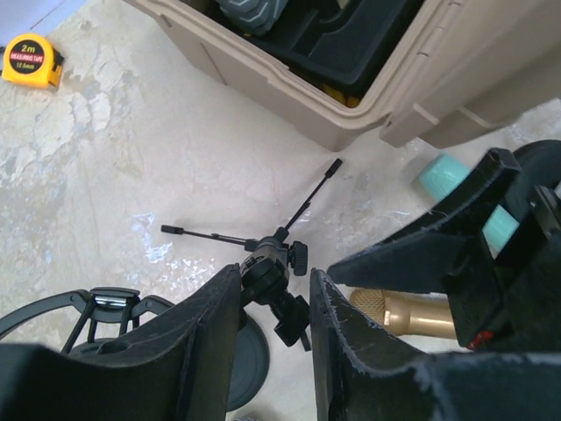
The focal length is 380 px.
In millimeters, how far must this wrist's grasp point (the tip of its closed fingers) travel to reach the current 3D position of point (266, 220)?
264

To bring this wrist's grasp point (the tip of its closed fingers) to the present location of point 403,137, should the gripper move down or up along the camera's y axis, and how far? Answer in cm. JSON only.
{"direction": "up", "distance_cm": 6.4}

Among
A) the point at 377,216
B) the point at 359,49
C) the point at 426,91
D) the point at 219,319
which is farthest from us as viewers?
the point at 377,216

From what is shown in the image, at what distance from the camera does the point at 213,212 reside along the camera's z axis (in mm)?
417

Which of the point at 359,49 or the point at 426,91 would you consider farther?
the point at 359,49

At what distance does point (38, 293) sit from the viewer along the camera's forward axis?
426mm

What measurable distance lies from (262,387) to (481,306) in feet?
0.920

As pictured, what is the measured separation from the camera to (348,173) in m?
0.408

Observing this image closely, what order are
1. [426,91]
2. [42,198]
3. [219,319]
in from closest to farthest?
[219,319] < [426,91] < [42,198]

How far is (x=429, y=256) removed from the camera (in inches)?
8.50

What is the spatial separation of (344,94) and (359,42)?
84mm

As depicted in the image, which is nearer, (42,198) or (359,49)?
(359,49)

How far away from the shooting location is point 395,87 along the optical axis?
231mm

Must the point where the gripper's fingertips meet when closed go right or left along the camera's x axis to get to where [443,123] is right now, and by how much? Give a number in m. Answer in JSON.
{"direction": "right", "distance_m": 0.077}

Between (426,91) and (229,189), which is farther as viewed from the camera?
(229,189)

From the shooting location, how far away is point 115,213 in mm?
426

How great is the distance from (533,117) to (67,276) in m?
0.542

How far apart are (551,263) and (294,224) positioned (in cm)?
28.2

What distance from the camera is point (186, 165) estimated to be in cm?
42.4

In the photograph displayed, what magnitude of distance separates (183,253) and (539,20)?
38.0 cm

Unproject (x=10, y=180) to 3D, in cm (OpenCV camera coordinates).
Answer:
(-30.8, -3.4, 44.0)

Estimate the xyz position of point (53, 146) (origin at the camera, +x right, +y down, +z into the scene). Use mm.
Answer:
(-260, -74, 439)

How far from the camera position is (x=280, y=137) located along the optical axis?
1.369 feet

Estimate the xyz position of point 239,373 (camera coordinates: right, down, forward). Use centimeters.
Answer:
(-4.2, 16.8, 38.7)

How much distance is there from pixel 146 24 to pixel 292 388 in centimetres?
43.8

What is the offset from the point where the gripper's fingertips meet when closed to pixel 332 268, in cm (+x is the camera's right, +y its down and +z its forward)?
(3.5, 1.1, 8.6)

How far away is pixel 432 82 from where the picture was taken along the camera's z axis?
147mm
